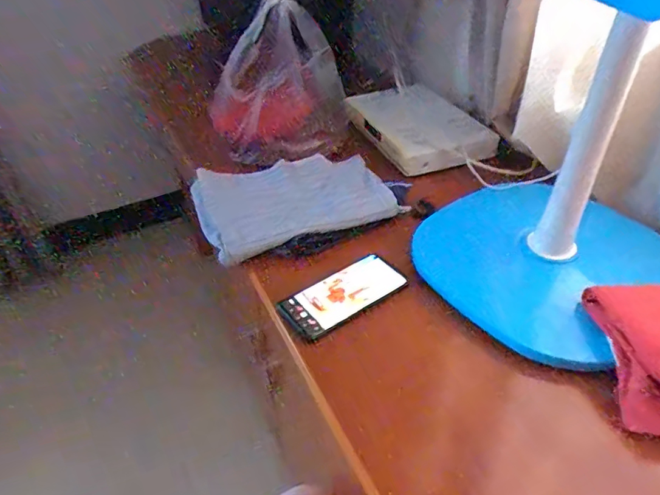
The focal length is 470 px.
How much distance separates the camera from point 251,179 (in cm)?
75.1

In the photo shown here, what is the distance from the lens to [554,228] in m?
0.576

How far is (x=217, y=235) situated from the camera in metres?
0.688

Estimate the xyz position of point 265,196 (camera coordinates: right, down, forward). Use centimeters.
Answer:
(-10.2, -8.1, 74.4)

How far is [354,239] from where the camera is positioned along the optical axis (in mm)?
701

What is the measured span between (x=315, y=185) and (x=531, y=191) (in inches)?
12.39

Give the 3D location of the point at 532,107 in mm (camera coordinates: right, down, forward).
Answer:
(291, -201, 677)

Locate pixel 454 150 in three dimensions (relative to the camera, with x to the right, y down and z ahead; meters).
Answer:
(0.219, -0.170, 0.825)

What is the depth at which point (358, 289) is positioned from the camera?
598mm

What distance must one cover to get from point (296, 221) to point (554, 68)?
0.418 metres

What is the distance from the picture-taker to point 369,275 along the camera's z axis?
612 mm

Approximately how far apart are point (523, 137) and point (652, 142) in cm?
16.5

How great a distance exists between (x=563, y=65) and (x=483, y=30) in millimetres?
161

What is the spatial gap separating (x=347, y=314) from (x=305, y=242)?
0.150 m

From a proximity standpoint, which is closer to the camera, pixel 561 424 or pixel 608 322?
pixel 608 322

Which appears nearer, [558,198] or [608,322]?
[608,322]

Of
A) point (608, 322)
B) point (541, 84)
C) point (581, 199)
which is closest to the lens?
point (608, 322)

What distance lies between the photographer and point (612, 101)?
1.544 feet

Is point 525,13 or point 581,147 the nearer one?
point 581,147

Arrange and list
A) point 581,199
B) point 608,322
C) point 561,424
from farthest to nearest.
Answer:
1. point 561,424
2. point 581,199
3. point 608,322

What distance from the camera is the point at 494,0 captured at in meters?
0.700

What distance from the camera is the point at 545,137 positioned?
27.65 inches

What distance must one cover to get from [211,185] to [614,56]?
1.766 ft
